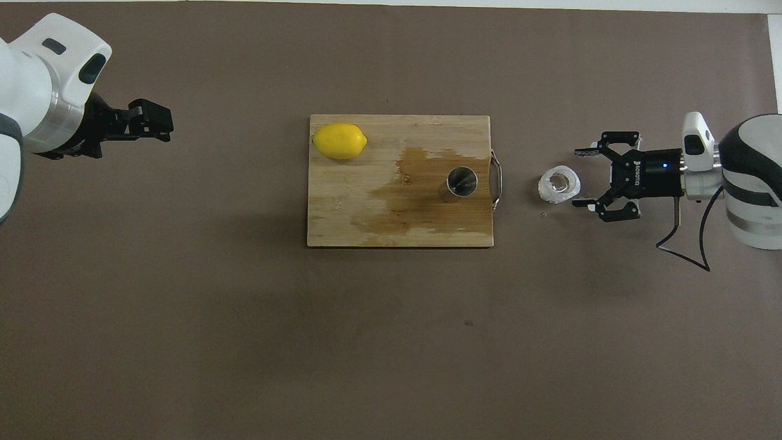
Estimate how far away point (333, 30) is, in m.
0.928
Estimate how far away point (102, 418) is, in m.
0.813
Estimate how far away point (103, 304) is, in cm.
84.5
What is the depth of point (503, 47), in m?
0.925
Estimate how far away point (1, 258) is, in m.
0.854
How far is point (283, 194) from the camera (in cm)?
87.8
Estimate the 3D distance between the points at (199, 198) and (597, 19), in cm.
83.4
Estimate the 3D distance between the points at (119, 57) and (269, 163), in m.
0.366
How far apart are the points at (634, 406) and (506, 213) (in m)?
0.400
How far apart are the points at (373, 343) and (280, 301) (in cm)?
18.2
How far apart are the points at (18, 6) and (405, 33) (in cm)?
76.1
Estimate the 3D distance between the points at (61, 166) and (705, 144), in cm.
107.8
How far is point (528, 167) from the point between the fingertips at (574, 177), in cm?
8.7
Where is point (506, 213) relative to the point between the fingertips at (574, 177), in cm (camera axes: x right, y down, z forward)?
-11.0, 6.6, 4.1
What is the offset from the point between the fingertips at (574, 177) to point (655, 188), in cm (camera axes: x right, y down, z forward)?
8.4, 1.9, -10.5
